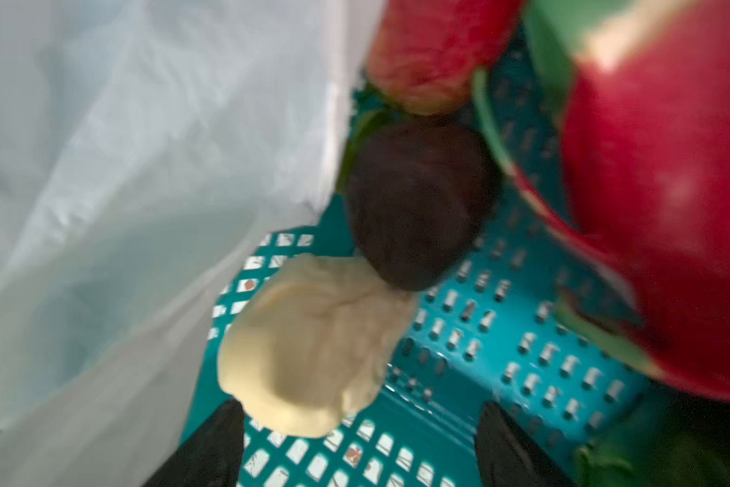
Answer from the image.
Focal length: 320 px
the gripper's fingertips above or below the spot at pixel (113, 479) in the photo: above
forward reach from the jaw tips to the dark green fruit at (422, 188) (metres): 0.032
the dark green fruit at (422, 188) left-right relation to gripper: right
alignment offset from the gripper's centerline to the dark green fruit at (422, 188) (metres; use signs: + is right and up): (0.020, 0.057)
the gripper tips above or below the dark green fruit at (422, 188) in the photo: below
